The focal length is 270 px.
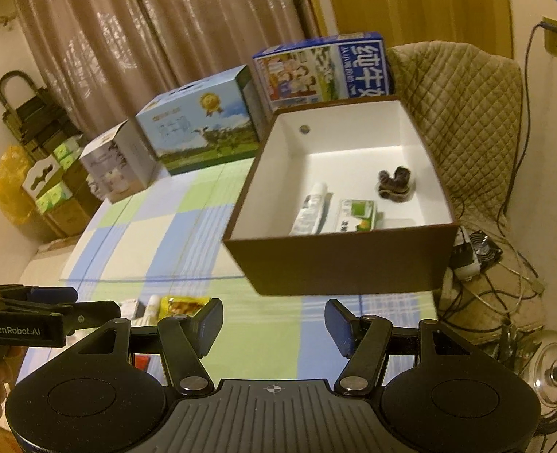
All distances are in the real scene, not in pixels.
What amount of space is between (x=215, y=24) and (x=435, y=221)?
4.854 ft

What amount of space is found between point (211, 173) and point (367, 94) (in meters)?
0.40

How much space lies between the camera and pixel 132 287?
1.468ft

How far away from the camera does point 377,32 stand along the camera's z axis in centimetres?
44.5

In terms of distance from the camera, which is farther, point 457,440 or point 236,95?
point 236,95

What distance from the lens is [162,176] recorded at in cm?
72.3

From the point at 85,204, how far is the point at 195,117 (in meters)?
0.99

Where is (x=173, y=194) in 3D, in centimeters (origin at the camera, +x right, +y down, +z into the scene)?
(-25.5, -7.9, 63.0)

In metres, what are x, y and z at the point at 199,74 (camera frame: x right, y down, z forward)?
(-0.451, -0.894, 1.378)

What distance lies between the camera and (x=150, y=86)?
54.81 inches

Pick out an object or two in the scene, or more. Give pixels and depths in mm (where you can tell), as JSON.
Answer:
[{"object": "box", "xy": [347, 264], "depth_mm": 281}, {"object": "metal lid", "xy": [544, 366]}, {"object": "packet", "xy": [183, 304], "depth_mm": 373}, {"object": "small fan", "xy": [482, 242], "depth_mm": 610}]

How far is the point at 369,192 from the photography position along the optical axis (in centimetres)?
44.7

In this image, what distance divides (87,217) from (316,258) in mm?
1353

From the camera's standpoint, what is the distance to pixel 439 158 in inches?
24.23

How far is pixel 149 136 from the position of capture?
610 millimetres

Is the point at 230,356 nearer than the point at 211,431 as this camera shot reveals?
No

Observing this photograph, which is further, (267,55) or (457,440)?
(267,55)

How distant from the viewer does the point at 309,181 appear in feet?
1.67
